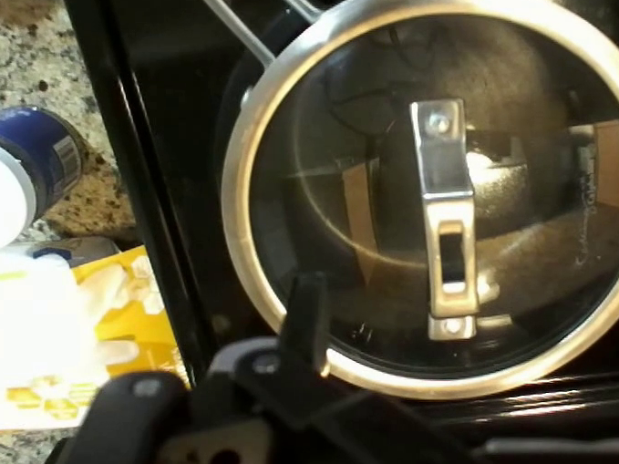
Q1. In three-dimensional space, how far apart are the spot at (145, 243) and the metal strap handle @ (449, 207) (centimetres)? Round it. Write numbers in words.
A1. Twenty-four centimetres

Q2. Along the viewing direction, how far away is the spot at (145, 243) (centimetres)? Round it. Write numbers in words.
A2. Forty-two centimetres

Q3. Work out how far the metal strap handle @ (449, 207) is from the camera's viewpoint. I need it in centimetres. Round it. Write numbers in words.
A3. Twenty-three centimetres

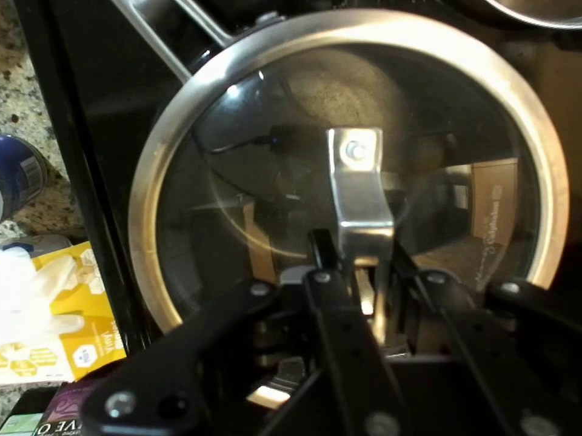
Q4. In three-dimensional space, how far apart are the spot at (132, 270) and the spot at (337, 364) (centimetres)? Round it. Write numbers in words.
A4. Thirty-one centimetres

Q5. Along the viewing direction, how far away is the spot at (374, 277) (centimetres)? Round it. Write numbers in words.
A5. Fifteen centimetres

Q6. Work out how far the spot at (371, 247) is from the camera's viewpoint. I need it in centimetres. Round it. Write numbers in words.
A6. Fifteen centimetres

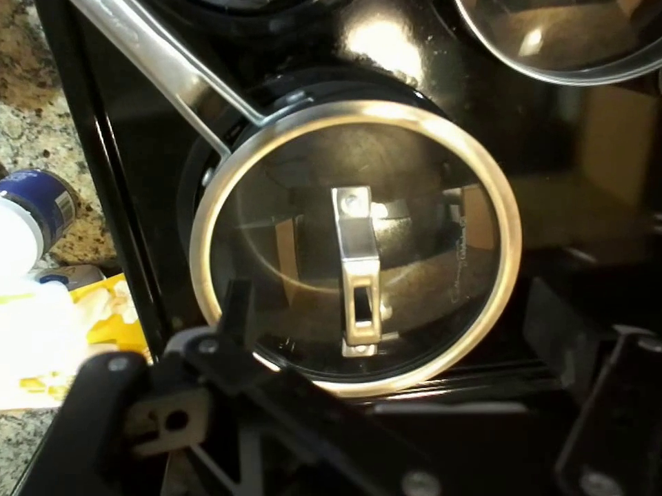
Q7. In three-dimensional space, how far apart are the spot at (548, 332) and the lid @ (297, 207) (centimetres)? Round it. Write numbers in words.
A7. Twenty-two centimetres

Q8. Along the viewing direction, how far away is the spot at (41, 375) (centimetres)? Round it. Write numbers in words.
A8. Forty-four centimetres

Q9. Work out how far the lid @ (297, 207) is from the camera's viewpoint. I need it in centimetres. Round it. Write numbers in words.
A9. Thirty-four centimetres

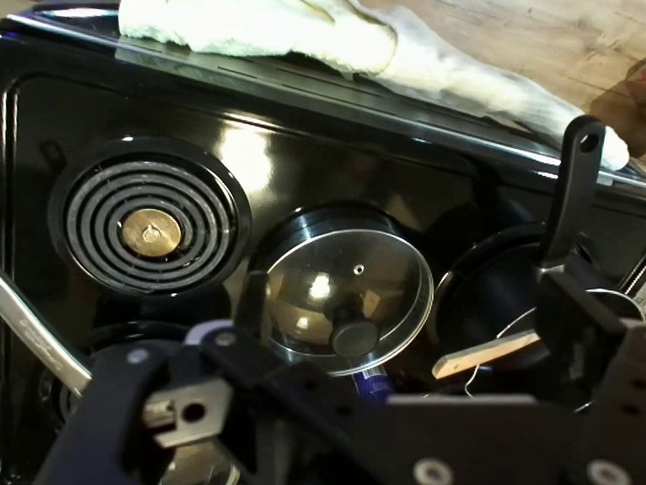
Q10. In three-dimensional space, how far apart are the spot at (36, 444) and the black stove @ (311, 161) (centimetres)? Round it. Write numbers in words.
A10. Forty-nine centimetres

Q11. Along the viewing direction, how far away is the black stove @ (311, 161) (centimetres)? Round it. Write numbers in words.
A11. Forty-eight centimetres

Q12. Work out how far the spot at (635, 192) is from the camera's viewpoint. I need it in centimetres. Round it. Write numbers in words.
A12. Sixty-one centimetres

